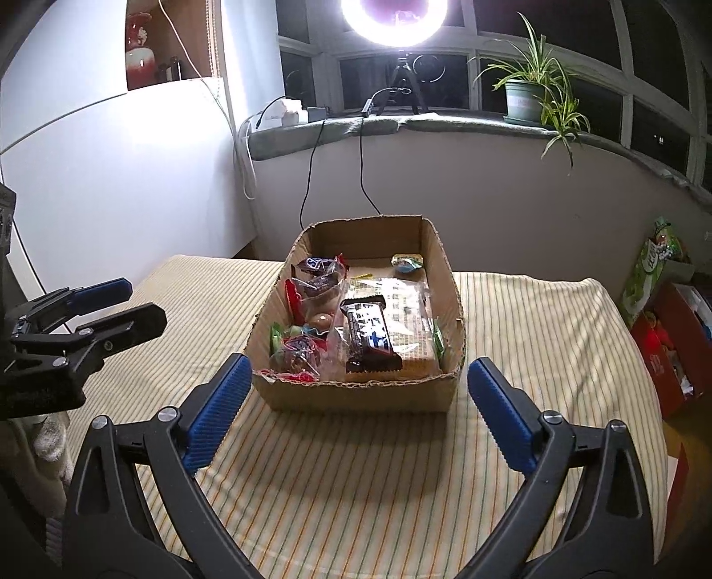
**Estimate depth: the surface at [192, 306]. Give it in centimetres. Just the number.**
35.9

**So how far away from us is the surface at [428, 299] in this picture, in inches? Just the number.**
12.4

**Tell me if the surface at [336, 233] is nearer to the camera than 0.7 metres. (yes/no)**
yes

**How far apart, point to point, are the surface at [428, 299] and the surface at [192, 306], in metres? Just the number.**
0.338

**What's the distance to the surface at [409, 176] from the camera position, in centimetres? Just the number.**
58.8

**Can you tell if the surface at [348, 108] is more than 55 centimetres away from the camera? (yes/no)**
yes

